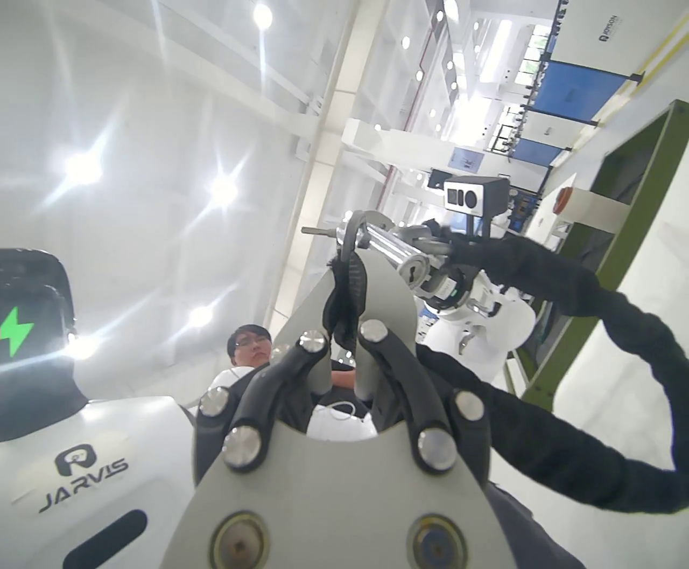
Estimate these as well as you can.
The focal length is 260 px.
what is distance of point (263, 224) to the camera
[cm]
About 507.1 cm
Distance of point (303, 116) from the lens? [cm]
About 476.8 cm
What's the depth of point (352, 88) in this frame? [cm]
About 496.2 cm
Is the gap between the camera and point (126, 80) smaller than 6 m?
Yep
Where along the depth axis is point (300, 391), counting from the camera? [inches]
About 3.2 in
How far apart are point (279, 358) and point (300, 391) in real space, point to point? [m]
About 0.012 m
